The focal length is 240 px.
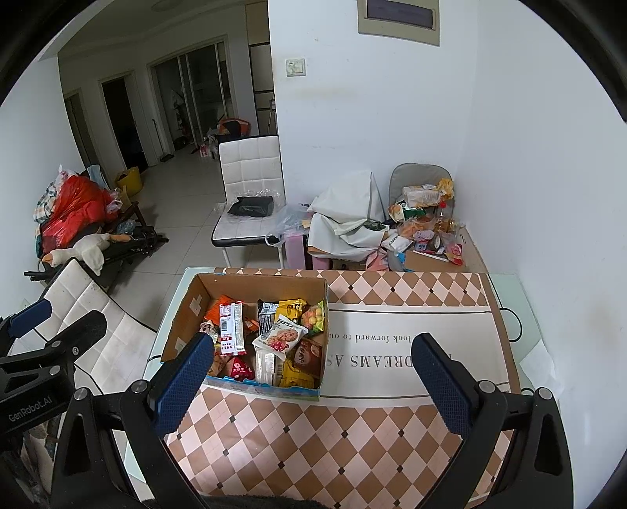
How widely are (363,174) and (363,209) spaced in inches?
7.69

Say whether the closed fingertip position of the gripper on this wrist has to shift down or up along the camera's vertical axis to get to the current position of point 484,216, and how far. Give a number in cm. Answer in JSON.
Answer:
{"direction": "up", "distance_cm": 26.0}

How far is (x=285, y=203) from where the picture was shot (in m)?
1.41

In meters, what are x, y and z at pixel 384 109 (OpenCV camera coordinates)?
(0.342, -0.735, 0.927)

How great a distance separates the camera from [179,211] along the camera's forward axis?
2242 mm

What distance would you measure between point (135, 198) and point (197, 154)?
133.4cm

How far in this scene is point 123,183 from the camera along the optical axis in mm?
2452

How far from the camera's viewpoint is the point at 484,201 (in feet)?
2.80

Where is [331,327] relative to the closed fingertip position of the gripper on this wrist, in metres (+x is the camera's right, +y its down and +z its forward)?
(0.046, 0.110, 0.432)

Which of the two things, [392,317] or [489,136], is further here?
[489,136]

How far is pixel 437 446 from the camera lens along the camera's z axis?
343 millimetres

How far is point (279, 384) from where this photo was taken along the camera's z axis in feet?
1.43

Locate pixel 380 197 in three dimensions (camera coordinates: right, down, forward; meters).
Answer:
(0.376, -0.378, 1.250)

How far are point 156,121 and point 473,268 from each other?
4923mm

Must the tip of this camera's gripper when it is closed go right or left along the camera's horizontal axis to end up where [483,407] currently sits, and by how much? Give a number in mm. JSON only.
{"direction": "right", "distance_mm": 58}

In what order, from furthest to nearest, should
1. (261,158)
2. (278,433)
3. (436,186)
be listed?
(261,158)
(436,186)
(278,433)

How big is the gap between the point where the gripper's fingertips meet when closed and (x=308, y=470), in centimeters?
41.1

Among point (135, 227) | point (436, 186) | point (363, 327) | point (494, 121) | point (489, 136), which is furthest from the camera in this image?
point (135, 227)

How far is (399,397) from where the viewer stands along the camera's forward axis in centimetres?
43.3

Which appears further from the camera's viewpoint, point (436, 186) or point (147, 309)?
point (147, 309)

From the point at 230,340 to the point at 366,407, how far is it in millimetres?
320

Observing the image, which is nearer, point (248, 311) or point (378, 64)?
point (248, 311)

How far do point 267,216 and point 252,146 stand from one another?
0.44 m

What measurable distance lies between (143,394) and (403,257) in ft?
3.65

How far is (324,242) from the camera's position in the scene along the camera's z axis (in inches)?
45.02

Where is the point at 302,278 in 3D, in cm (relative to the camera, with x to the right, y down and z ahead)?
(-1.9, 2.8, 53.0)

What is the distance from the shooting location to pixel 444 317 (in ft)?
1.82
